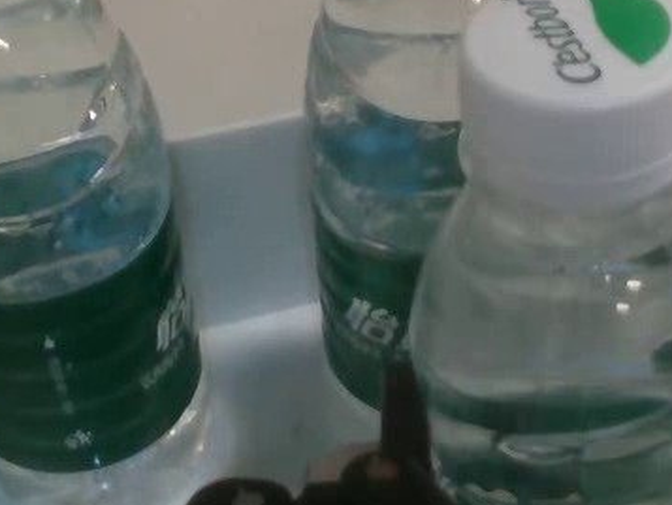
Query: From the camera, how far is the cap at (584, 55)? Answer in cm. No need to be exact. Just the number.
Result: 14
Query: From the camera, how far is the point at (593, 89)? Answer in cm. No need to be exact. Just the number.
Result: 13
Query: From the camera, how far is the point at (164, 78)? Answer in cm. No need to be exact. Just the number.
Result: 47
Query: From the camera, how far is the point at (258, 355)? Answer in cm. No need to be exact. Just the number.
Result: 35
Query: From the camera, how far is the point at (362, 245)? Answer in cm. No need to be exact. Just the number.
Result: 26
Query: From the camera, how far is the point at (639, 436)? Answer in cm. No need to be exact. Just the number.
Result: 15
